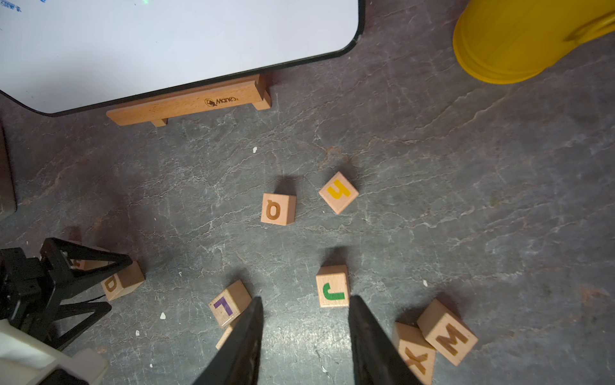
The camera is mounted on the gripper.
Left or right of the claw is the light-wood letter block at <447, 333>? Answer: It's right for the light-wood letter block at <447, 333>.
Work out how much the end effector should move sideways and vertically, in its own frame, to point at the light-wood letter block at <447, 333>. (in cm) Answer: Move the gripper 12.3 centimetres to the right and 10.0 centimetres down.
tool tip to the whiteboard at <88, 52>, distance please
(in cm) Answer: It's 29.7 centimetres.
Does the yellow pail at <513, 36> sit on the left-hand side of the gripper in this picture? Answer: no
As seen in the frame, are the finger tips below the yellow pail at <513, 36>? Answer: Yes.
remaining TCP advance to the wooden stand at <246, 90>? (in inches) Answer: 6.6 inches from the fingertips.
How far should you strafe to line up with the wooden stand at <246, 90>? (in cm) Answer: Maybe 5.8 centimetres to the left.
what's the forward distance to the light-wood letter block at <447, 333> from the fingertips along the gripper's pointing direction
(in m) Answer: Approximately 0.053 metres.
